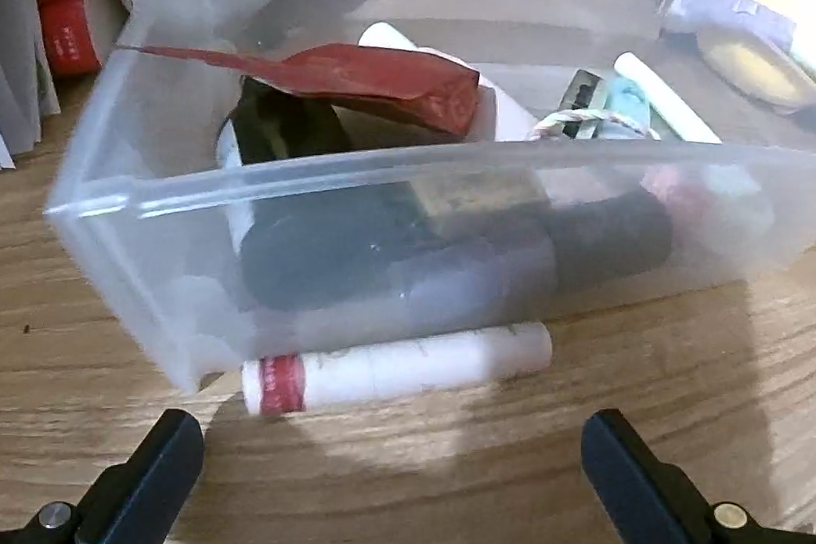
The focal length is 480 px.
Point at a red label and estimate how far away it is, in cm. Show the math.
Location: (282, 376)
Edges: (281, 355), (282, 413)
Apparent size = √((282 - 281)² + (413 - 355)²) = 58 px
Physical size ≈ 1.4 cm
Distance from the camera = focal length · physical size / apparent size = 480 · 1.4 / 58 = 11.6 cm
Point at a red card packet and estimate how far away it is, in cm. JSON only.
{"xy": [408, 87], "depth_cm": 12.8}
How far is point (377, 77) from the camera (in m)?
0.130
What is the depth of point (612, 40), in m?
0.228
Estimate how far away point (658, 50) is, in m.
0.231
